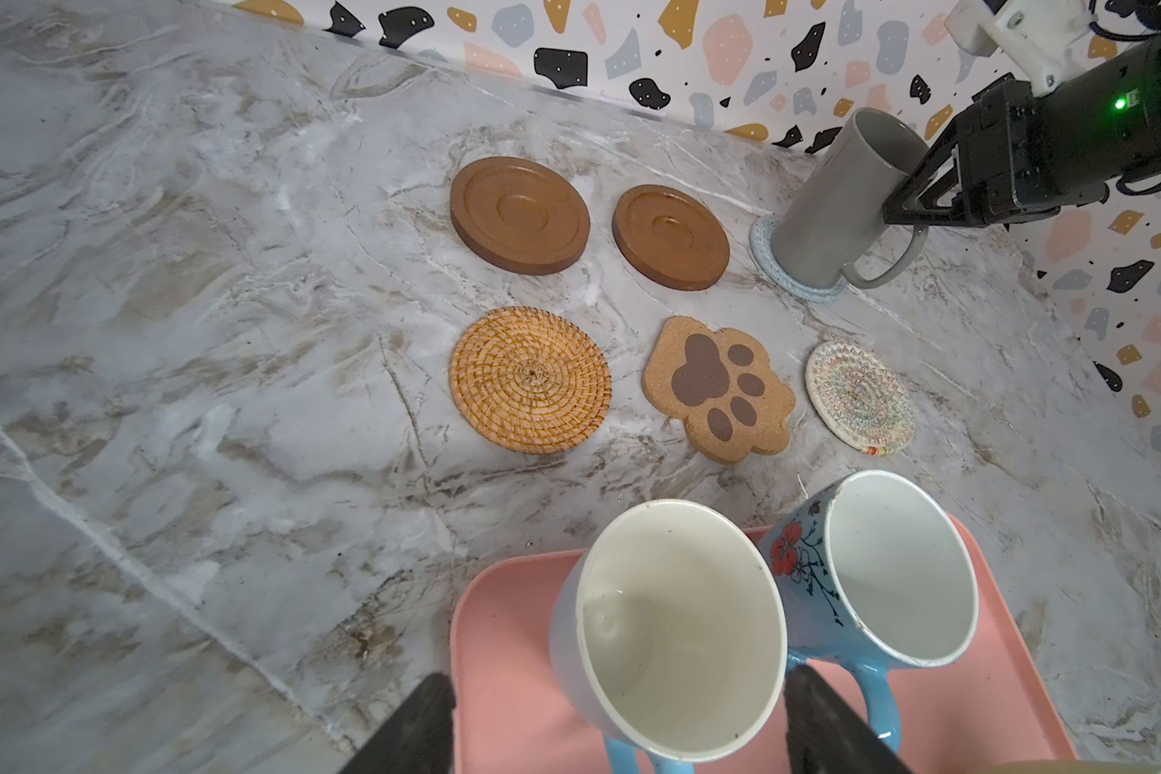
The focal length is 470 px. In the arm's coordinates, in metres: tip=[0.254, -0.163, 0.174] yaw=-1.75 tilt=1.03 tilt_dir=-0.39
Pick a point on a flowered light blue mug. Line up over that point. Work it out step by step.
Flowered light blue mug: pixel (891, 564)
Where the gripper would land: (511, 707)
Error right in the picture ≈ 0.179 m
Error up in the picture ≈ 0.060 m
Picture right, in the arm's axes = (cos(yaw), sin(yaw)) = (cos(-1.75), sin(-1.75)) = (-0.178, -0.984)
Picture up, in the arm's axes = (-sin(yaw), cos(yaw)) = (0.984, -0.178)
Move = error right × picture right + error up × picture up = 0.179 × (-0.178, -0.984) + 0.060 × (0.984, -0.178) = (0.027, -0.187) m
Target = tip + move = (0.254, -0.163) + (0.027, -0.187) = (0.281, -0.350) m
Distance to move = √(0.027² + (-0.187)²) = 0.189 m
Lined up already (within 0.02 m)? 0.189 ≥ 0.02, so no
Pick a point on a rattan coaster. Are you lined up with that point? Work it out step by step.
Rattan coaster: pixel (528, 376)
Where the gripper would land: (511, 707)
Error right in the picture ≈ -0.010 m (measured parallel to the ground, though from here the point appears right of the landing spot)
Error up in the picture ≈ 0.177 m
Picture right, in the arm's axes = (cos(yaw), sin(yaw)) = (cos(-1.75), sin(-1.75)) = (-0.178, -0.984)
Picture up, in the arm's axes = (-sin(yaw), cos(yaw)) = (0.984, -0.178)
Move = error right × picture right + error up × picture up = -0.010 × (-0.178, -0.984) + 0.177 × (0.984, -0.178) = (0.176, -0.022) m
Target = tip + move = (0.254, -0.163) + (0.176, -0.022) = (0.430, -0.185) m
Distance to move = √(0.176² + (-0.022)²) = 0.177 m
Lined up (within 0.02 m)? 0.177 ≥ 0.02, so no
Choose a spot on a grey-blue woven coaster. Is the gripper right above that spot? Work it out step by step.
Grey-blue woven coaster: pixel (763, 262)
Where the gripper would land: (511, 707)
Error right in the picture ≈ 0.196 m
Error up in the picture ≈ 0.342 m
Picture right, in the arm's axes = (cos(yaw), sin(yaw)) = (cos(-1.75), sin(-1.75)) = (-0.178, -0.984)
Picture up, in the arm's axes = (-sin(yaw), cos(yaw)) = (0.984, -0.178)
Move = error right × picture right + error up × picture up = 0.196 × (-0.178, -0.984) + 0.342 × (0.984, -0.178) = (0.302, -0.254) m
Target = tip + move = (0.254, -0.163) + (0.302, -0.254) = (0.556, -0.417) m
Distance to move = √(0.302² + (-0.254)²) = 0.395 m
Lined up (within 0.02 m)? 0.395 ≥ 0.02, so no
